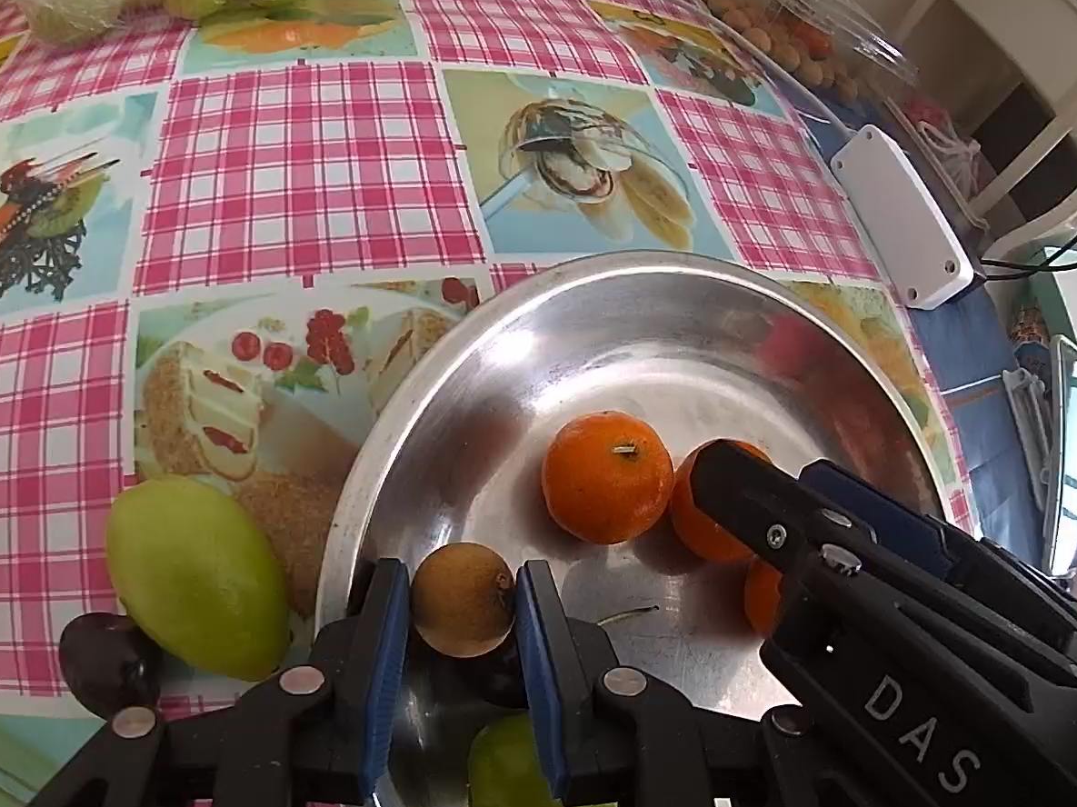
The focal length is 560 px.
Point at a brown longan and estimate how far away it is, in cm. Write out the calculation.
Position in the image: (464, 600)
Opposite edges: (463, 542), (463, 659)
Size in the image = 659 - 542 = 117 px
Real size ~ 2.7 cm
Distance = focal length * real size / size in the image = 560 * 2.7 / 117 = 12.9 cm
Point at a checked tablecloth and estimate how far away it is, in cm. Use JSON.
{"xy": [283, 153], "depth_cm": 19.1}
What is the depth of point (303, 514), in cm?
14.9
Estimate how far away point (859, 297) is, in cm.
23.1
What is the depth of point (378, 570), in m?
0.11
